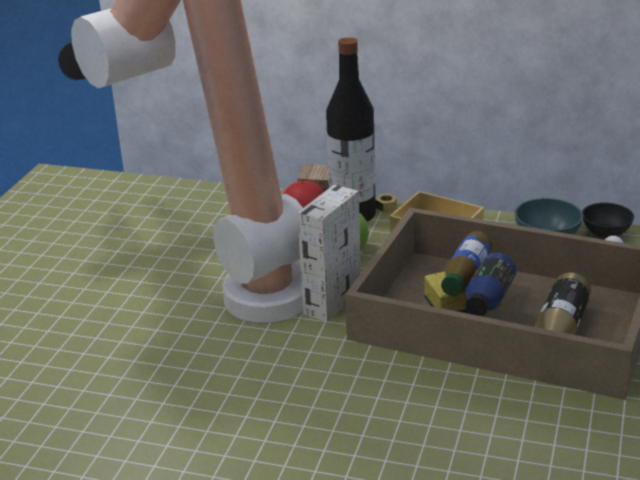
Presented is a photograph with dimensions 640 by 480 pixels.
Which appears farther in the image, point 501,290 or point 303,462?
point 501,290

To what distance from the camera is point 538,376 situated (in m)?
1.45

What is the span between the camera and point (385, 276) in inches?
64.21

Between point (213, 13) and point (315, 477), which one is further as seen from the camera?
point (213, 13)

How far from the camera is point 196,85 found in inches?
90.43

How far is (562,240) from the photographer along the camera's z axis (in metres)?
1.63

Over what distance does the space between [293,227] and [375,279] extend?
0.454ft

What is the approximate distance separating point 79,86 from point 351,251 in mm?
2739

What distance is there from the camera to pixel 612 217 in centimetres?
179.7

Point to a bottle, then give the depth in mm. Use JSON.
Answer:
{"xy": [466, 262], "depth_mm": 1564}

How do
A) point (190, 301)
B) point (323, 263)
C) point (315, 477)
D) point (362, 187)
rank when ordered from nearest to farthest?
1. point (315, 477)
2. point (323, 263)
3. point (190, 301)
4. point (362, 187)

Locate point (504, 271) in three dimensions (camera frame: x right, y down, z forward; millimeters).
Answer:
(252, 43, 1533)

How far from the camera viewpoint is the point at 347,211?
5.134ft

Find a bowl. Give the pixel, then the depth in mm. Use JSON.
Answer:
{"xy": [607, 219], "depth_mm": 1799}

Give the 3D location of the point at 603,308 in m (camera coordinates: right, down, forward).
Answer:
(0.401, 0.097, 1.591)

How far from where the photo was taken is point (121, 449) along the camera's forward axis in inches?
54.11

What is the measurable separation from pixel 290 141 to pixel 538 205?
66.2 centimetres

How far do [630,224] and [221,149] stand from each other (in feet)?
2.17

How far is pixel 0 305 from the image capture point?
5.470 feet
